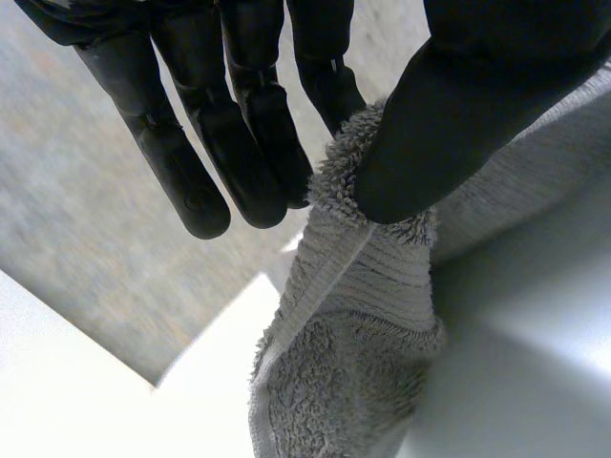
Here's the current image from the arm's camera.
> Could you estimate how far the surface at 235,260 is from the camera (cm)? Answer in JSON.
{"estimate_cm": 62.6}
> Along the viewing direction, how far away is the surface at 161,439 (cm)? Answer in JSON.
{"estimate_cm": 39.6}
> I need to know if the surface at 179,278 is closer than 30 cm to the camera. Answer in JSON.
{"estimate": false}
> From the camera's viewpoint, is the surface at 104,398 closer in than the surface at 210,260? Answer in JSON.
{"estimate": true}
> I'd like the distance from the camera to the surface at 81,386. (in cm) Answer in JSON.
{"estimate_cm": 47.6}
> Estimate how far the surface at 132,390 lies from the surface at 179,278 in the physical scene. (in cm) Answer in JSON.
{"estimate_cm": 17.8}
